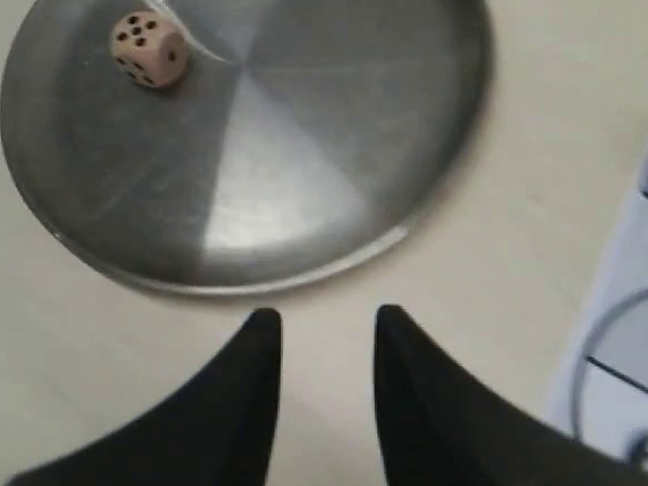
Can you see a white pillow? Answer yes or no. No.
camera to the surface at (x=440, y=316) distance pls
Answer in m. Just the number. 0.240
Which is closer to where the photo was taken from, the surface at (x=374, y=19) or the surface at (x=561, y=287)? surface at (x=561, y=287)
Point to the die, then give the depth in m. (x=149, y=47), 0.280 m
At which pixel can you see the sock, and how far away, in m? Not found.
